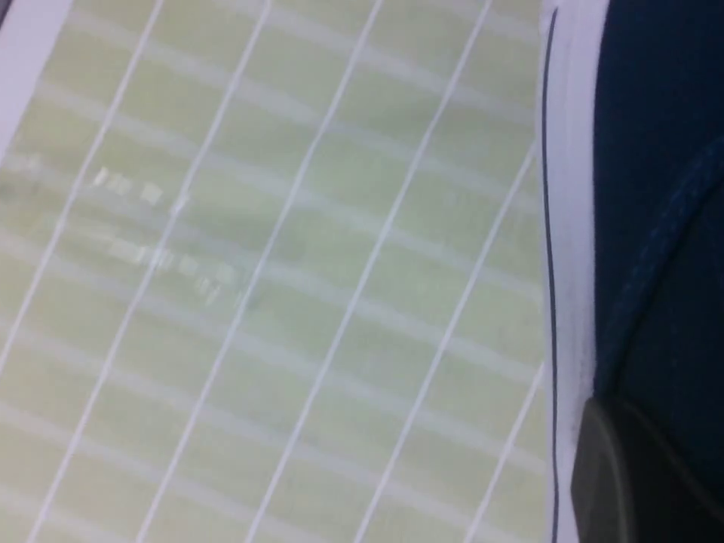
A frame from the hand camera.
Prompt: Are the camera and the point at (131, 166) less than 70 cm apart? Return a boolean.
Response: True

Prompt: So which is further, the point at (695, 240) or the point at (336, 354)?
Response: The point at (336, 354).

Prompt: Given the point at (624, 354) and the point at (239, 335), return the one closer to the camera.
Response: The point at (624, 354).

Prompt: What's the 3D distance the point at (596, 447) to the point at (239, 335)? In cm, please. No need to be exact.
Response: 25 cm.

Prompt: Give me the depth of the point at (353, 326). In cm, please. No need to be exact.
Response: 33 cm.

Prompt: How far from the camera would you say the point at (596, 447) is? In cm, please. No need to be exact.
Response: 10 cm.

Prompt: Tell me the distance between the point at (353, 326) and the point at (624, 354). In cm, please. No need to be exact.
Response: 21 cm.

